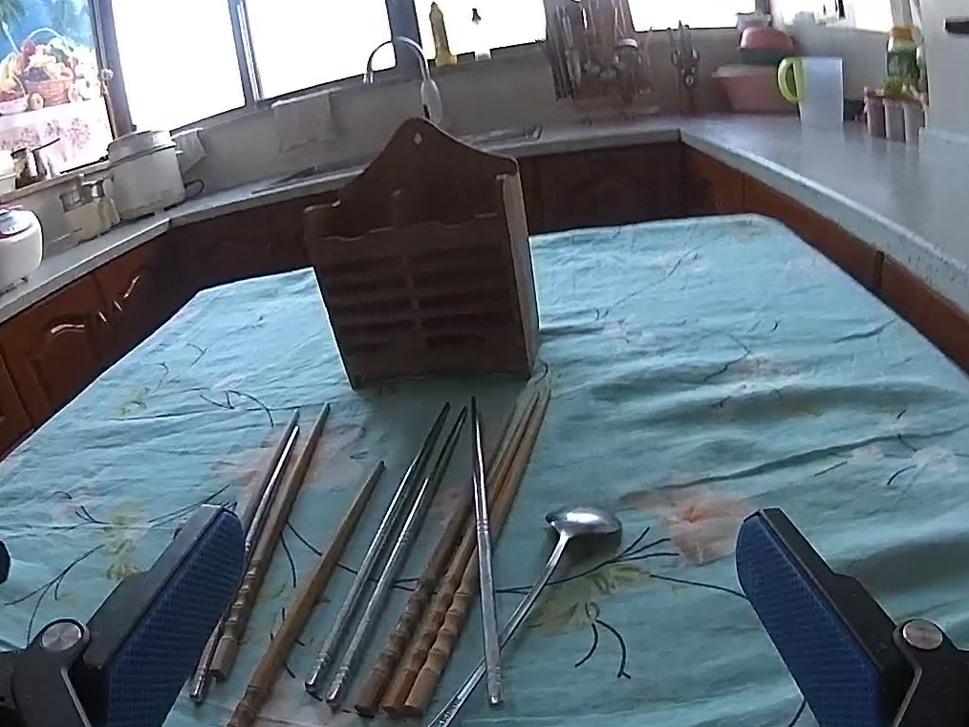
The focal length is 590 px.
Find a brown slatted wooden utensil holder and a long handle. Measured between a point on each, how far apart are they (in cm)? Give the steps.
Brown slatted wooden utensil holder: pixel (423, 285), depth ≈ 39.5 cm
Long handle: pixel (532, 595), depth ≈ 22.7 cm
Offset in the image plane ≈ 15.5 cm
Depth offset = 39.5 - 22.7 = 16.8 cm
Straight-line distance = sqrt(offset in the image plane^2 + depth offset^2) = sqrt(15.5^2 + 16.8^2) = 22.9 cm
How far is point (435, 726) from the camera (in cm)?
17.4
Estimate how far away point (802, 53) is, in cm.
152.6
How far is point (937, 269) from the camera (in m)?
0.352
